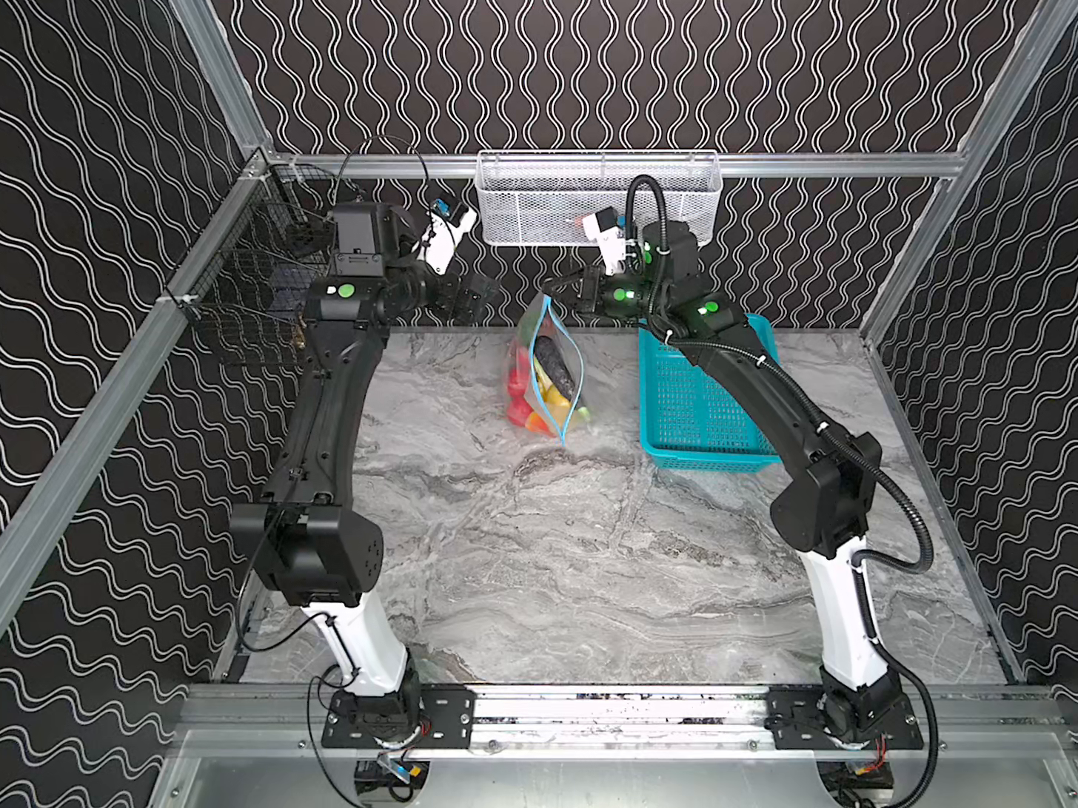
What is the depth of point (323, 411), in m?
0.50
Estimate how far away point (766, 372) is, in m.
0.60
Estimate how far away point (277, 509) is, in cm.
46.9
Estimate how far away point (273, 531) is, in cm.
50.1
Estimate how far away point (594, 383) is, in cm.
114.2
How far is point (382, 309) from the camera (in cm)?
55.9
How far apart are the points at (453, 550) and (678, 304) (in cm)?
55.2
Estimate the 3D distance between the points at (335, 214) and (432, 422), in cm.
56.3
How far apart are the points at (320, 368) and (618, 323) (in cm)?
38.6
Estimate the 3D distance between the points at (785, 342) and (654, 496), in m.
0.49
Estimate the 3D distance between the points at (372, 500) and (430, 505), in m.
0.10
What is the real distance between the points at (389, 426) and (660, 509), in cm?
53.6
